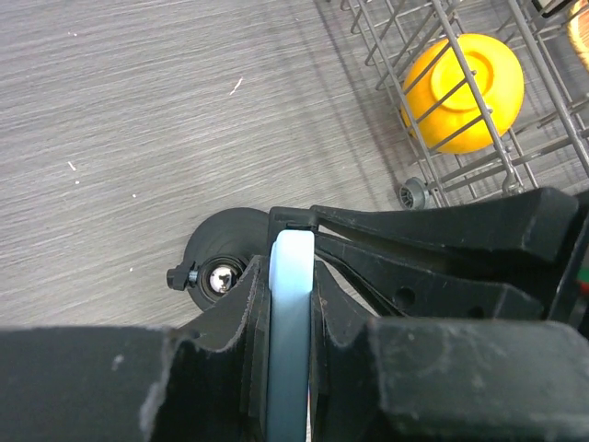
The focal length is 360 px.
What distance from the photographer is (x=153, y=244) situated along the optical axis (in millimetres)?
352

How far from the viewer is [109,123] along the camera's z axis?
1.205ft

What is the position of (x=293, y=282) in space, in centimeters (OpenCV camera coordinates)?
(-0.1, 1.7, 10.6)

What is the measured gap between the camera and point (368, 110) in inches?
16.19

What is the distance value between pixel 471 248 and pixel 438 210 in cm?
2.5

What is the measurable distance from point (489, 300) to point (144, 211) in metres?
0.329

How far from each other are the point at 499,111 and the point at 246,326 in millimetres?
310

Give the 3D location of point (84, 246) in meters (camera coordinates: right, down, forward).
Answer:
(-0.202, 0.022, 0.343)

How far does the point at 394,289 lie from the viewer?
0.455 ft

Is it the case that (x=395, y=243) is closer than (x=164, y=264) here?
Yes

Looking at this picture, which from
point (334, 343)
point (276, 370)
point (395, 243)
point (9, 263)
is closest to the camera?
point (334, 343)

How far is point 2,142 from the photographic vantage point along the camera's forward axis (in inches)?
13.75

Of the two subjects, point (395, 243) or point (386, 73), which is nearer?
point (395, 243)

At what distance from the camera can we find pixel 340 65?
416 mm

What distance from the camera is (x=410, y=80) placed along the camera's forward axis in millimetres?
335

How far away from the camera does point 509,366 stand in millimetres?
32

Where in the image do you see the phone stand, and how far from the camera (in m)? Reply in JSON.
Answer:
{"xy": [291, 219], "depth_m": 0.174}

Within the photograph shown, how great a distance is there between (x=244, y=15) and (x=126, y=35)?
0.431 ft
